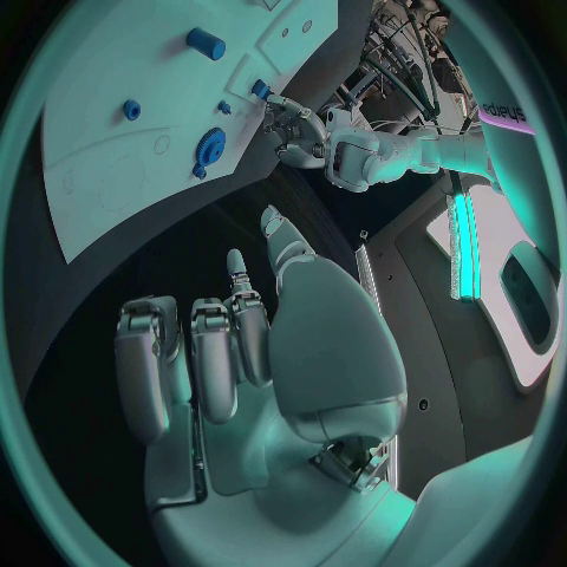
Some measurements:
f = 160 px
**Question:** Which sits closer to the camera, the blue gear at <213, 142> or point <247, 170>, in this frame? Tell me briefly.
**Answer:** The blue gear at <213, 142>, by the look of it.

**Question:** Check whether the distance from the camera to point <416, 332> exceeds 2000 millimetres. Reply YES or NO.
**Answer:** NO

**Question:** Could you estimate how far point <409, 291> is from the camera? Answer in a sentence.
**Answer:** Its depth is about 1473 millimetres.

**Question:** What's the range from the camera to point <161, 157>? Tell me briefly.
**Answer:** Maybe 150 millimetres.

